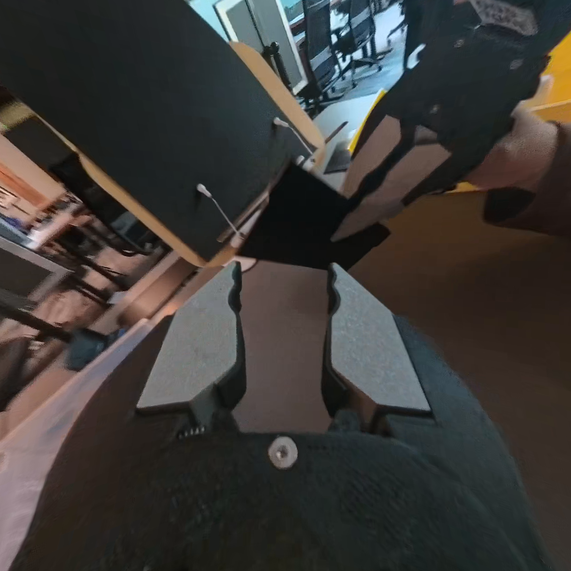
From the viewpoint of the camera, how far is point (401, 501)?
4.3cm

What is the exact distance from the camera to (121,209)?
154.6 centimetres

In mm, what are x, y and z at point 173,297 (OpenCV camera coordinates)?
(-234, 25, 502)

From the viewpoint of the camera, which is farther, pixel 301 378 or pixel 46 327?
pixel 46 327

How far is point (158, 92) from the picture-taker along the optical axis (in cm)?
34.1

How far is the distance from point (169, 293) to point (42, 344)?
2.854 meters

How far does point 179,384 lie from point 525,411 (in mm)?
262

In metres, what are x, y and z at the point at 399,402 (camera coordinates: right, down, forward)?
(0.030, 0.031, 0.063)

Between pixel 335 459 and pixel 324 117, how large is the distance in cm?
93.7

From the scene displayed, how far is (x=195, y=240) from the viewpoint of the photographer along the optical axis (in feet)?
1.132

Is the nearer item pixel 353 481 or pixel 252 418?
pixel 353 481

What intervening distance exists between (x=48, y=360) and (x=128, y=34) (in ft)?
8.637

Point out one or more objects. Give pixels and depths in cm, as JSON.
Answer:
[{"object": "wood-edged black board", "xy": [139, 108], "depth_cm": 33.0}]

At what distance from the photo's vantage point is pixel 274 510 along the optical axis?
42mm

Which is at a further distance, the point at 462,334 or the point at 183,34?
the point at 183,34

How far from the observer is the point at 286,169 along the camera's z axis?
0.137 metres

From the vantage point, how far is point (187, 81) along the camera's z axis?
358mm

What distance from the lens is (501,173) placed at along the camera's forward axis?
0.197m
